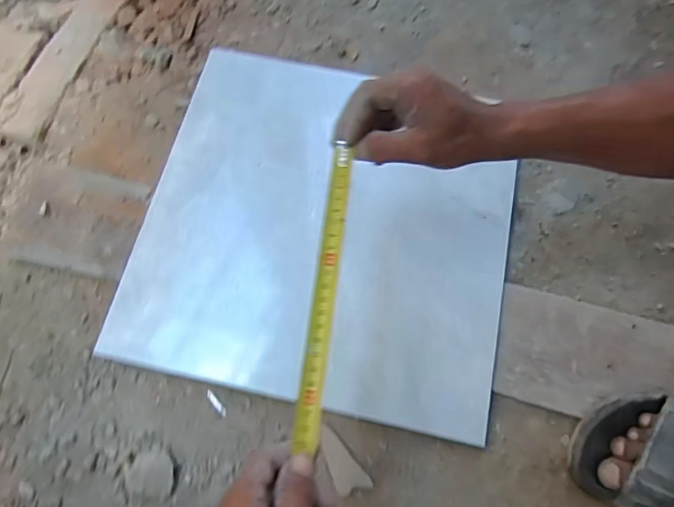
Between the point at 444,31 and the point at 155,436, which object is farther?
the point at 444,31

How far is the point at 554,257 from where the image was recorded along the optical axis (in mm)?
571

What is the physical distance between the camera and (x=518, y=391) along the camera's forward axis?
512 mm

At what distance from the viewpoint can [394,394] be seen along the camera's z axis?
1.609 feet

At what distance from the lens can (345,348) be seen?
1.654ft

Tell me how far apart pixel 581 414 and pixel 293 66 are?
20.12 inches

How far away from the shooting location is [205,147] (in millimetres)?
600

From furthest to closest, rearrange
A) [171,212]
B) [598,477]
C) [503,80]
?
1. [503,80]
2. [171,212]
3. [598,477]

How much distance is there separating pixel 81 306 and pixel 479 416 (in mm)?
433

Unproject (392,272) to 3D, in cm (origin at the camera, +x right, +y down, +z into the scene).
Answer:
(5.9, 2.0, 53.5)

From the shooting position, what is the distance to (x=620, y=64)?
0.663 metres

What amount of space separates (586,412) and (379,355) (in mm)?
213

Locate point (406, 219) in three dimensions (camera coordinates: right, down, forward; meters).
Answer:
(0.077, -0.037, 0.555)

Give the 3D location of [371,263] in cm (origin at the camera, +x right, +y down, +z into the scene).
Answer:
(3.7, 1.1, 54.0)

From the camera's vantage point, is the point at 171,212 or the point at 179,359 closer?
the point at 179,359

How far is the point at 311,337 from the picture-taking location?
357 mm

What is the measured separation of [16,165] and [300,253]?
446mm

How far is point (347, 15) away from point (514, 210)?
0.341 metres

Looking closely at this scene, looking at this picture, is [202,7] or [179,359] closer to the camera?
[179,359]

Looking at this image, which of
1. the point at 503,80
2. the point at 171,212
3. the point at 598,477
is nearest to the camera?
the point at 598,477

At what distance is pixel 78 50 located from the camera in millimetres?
704

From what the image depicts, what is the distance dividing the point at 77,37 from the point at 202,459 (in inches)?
23.92

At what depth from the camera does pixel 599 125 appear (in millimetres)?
371
